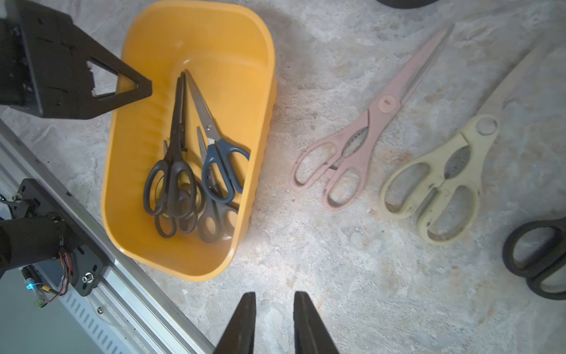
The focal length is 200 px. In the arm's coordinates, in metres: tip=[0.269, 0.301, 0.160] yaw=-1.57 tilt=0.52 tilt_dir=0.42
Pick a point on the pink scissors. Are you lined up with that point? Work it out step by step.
Pink scissors: at (374, 119)
Going straight down, the gripper lands at: (305, 229)
Error right in the image ≈ 0.072 m
Error up in the image ≈ 0.115 m
Image right, in the arm's axes = (cos(yaw), sin(yaw)) = (cos(-1.57), sin(-1.57)) = (0.001, -1.000)
Image up, in the arm's axes = (-sin(yaw), cos(yaw)) = (1.000, 0.001)
Move = error right × image right + error up × image up = 0.072 × (0.001, -1.000) + 0.115 × (1.000, 0.001) = (0.115, -0.072) m
Target = tip + move = (0.269, 0.301) + (0.115, -0.072) = (0.384, 0.229) m
Length of the move = √(0.115² + (-0.072)²) = 0.136 m
Lined up (within 0.02 m)? 0.136 ≥ 0.02, so no
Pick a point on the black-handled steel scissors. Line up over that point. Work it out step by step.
Black-handled steel scissors: at (217, 210)
Going straight down, the gripper lands at: (305, 229)
Error right in the image ≈ -0.110 m
Error up in the image ≈ 0.018 m
Image right, in the arm's axes = (cos(yaw), sin(yaw)) = (cos(-1.57), sin(-1.57)) = (0.001, -1.000)
Image up, in the arm's axes = (-sin(yaw), cos(yaw)) = (1.000, 0.001)
Move = error right × image right + error up × image up = -0.110 × (0.001, -1.000) + 0.018 × (1.000, 0.001) = (0.018, 0.110) m
Target = tip + move = (0.269, 0.301) + (0.018, 0.110) = (0.287, 0.411) m
Length of the move = √(0.018² + 0.110²) = 0.111 m
Lined up before the move (within 0.02 m)? 0.111 ≥ 0.02, so no
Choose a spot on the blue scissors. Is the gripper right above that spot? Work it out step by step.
Blue scissors: at (221, 149)
Going straight down, the gripper lands at: (305, 229)
Error right in the image ≈ -0.102 m
Error up in the image ≈ 0.089 m
Image right, in the arm's axes = (cos(yaw), sin(yaw)) = (cos(-1.57), sin(-1.57)) = (0.001, -1.000)
Image up, in the arm's axes = (-sin(yaw), cos(yaw)) = (1.000, 0.001)
Move = error right × image right + error up × image up = -0.102 × (0.001, -1.000) + 0.089 × (1.000, 0.001) = (0.089, 0.102) m
Target = tip + move = (0.269, 0.301) + (0.089, 0.102) = (0.358, 0.403) m
Length of the move = √(0.089² + 0.102²) = 0.135 m
Lined up (within 0.02 m)? 0.135 ≥ 0.02, so no
